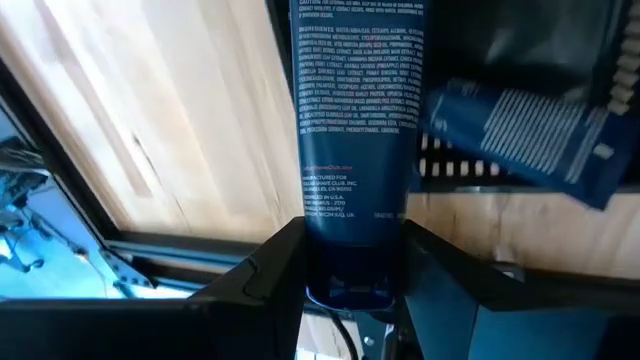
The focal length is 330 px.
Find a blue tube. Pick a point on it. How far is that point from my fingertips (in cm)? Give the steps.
Where the fingertips would meet: pixel (352, 239), depth ≈ 11.0 cm
Blue tube: pixel (358, 38), depth ≈ 7.9 cm
Forward = object depth − fingertip depth = 7.9 − 11.0 = -3.1 cm
Right of the fingertips ≈ -0.1 cm
Down from the fingertips ≈ -5.5 cm
Total distance = √(forward² + right² + down²) = √((-3.1)² + (-0.1)² + (-5.5)²) = 6.3 cm
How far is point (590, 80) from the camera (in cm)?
14.2
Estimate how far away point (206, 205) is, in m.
0.31
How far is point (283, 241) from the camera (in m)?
0.09
